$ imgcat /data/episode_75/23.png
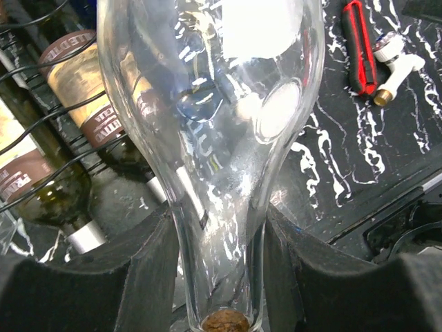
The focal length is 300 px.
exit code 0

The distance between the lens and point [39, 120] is two hundred seventy-six millimetres.
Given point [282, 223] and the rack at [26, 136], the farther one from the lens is the rack at [26, 136].
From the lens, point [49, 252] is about three hundred thirty-two millimetres away.
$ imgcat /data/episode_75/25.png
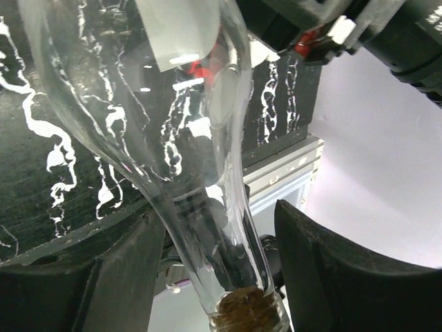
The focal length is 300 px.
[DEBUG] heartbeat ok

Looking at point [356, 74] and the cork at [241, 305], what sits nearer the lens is the cork at [241, 305].
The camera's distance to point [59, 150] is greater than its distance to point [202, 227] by one hundred forty millimetres.
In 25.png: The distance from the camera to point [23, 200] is two hundred forty millimetres.
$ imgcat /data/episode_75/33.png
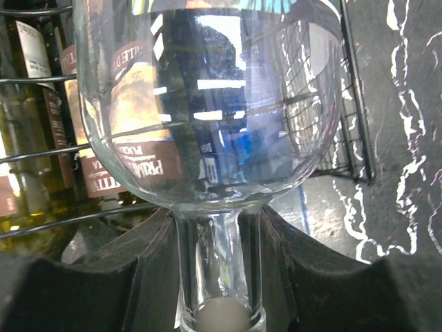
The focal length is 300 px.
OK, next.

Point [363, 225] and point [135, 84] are two hundred sixty-two millimetres apart.
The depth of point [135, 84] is eighty-nine millimetres.
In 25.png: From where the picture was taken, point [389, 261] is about seventy-two millimetres away.
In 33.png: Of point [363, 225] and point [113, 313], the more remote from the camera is point [363, 225].
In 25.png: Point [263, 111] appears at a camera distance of four hundred millimetres.
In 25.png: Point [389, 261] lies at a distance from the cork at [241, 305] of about fifty-three millimetres.
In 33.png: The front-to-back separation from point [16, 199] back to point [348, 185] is seventy-eight millimetres.
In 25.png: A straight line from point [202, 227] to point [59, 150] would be one hundred ninety-one millimetres long.
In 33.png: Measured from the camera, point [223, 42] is eighty-four millimetres away.
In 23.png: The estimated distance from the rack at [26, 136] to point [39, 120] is twenty-one millimetres.
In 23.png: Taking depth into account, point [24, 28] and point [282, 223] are three hundred fourteen millimetres apart.
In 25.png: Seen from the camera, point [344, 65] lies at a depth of four hundred forty-six millimetres.
